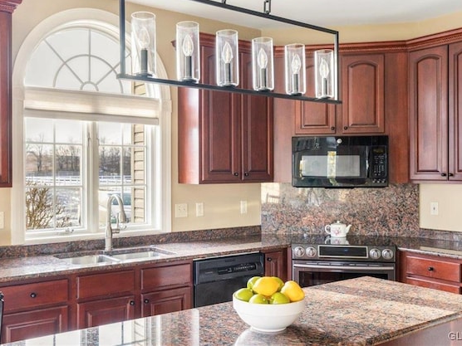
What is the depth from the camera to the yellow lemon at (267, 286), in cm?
170.7
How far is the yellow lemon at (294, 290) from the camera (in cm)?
169.5
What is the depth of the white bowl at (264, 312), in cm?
166.9
